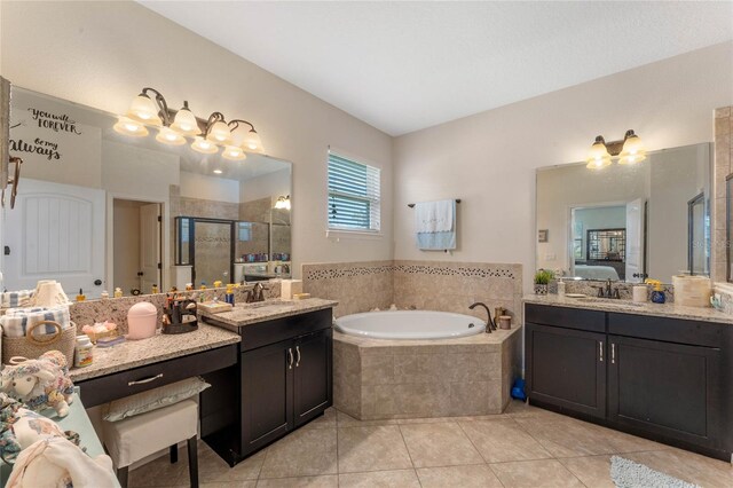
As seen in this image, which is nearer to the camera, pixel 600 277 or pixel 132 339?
pixel 132 339

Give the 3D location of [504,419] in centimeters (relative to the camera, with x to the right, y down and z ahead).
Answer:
(106, 135, 240)

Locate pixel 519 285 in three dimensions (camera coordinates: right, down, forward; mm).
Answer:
(1492, 408, 3041)

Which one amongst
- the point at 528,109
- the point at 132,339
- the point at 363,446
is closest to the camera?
the point at 132,339

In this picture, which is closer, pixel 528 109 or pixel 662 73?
pixel 662 73

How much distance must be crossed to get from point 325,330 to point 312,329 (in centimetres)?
15

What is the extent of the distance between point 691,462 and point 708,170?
1980 millimetres

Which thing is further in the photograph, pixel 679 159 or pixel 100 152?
pixel 679 159

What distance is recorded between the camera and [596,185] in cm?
274

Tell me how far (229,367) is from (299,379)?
0.52 m

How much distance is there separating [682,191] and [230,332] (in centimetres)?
342

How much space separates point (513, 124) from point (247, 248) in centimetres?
279

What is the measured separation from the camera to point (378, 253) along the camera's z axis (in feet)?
12.5

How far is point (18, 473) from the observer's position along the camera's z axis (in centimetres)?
58

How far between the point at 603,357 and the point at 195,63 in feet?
11.8

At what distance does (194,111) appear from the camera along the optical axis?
2.16m

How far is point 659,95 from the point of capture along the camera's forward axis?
2438 mm

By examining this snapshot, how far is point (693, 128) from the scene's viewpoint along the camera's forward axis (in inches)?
91.6

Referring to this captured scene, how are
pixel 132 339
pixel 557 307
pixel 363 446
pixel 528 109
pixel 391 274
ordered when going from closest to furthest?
pixel 132 339
pixel 363 446
pixel 557 307
pixel 528 109
pixel 391 274

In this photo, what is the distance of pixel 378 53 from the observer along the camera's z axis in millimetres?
2320

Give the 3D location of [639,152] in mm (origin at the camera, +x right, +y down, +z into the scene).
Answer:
(2205, -735, 2516)

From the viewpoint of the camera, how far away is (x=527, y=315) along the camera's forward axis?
2627 mm

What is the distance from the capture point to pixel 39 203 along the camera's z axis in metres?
1.58
